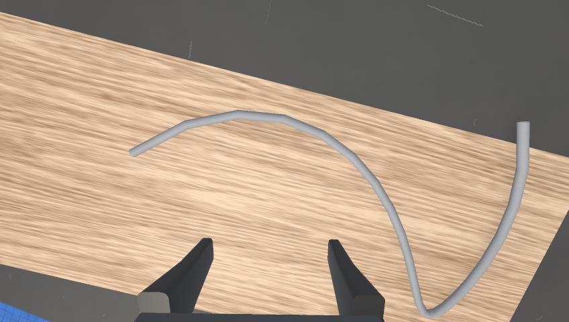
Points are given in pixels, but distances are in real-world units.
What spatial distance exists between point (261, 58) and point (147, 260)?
0.191 metres

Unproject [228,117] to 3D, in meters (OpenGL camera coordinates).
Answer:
(-0.040, 0.032, -0.170)

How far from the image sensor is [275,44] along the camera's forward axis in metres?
0.167

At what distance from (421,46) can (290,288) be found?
21.4 cm

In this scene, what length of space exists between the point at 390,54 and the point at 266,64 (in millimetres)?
88

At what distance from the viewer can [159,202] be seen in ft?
0.630

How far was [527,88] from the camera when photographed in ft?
0.552

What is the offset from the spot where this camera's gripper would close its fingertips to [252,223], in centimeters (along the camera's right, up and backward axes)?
(-1.7, 0.5, -4.2)

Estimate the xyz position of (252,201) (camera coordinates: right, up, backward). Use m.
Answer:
(-0.026, -0.033, -0.190)

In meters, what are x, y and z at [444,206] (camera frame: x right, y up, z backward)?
(0.126, -0.036, -0.187)

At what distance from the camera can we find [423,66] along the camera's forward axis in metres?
0.167

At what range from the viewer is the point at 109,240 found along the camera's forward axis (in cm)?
20.0

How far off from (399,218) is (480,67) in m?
0.123

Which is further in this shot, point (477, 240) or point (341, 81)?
point (477, 240)

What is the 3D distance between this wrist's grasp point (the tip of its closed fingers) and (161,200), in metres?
0.102

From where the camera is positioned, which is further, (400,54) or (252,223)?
(252,223)

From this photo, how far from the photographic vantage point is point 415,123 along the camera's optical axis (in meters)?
0.174

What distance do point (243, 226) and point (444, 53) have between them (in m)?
0.196

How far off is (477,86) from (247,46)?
0.166 meters

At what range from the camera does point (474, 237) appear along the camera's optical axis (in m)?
0.191

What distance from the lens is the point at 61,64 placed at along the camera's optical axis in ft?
0.566

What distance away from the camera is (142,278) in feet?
0.678

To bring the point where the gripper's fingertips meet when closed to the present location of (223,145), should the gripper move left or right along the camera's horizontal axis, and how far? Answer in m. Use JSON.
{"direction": "left", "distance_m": 0.038}

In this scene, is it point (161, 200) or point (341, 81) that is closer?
point (341, 81)
